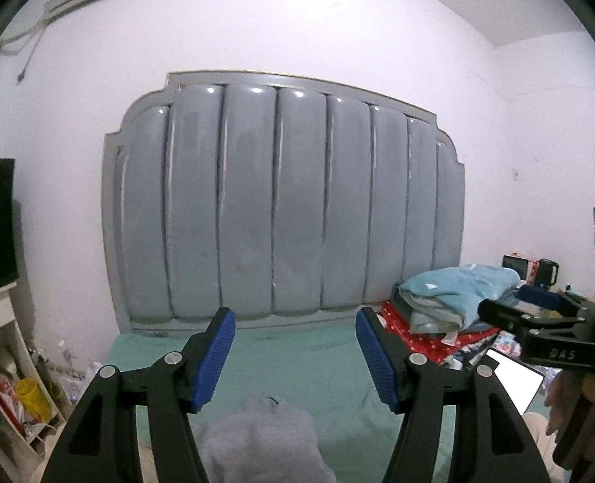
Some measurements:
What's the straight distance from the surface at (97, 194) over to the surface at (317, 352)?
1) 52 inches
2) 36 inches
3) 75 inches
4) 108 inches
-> 2
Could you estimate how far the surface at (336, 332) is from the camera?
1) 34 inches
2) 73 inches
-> 1
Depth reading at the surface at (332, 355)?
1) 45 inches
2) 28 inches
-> 2
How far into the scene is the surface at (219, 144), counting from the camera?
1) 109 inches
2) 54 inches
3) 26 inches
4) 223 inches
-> 3
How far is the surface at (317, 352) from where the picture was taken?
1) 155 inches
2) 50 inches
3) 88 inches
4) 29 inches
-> 4
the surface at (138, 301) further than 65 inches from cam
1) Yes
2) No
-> 2
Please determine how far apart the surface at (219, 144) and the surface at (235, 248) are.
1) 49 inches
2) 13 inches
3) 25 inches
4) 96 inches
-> 2
